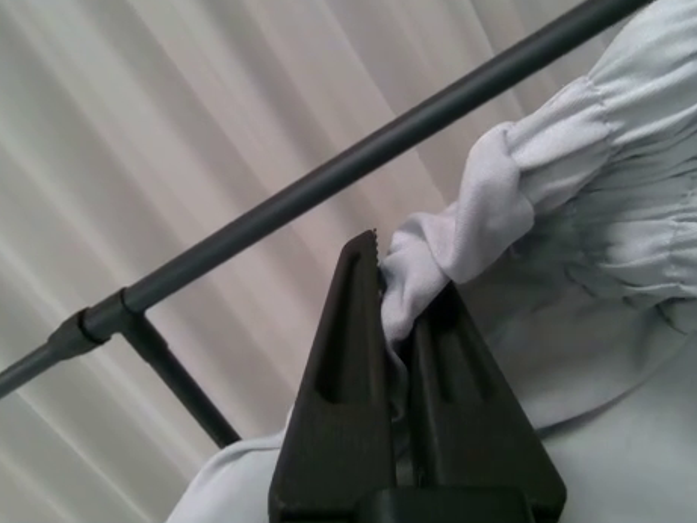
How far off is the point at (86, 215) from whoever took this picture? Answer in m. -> Estimated at 1.038 m.
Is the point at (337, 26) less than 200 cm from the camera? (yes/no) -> Yes
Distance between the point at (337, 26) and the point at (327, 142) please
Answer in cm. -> That's roughly 20.5 cm.
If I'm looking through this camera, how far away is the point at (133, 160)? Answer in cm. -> It's 98.4 cm away.
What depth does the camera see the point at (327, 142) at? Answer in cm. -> 94.6 cm, roughly.
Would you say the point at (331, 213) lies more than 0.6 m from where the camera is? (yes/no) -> Yes
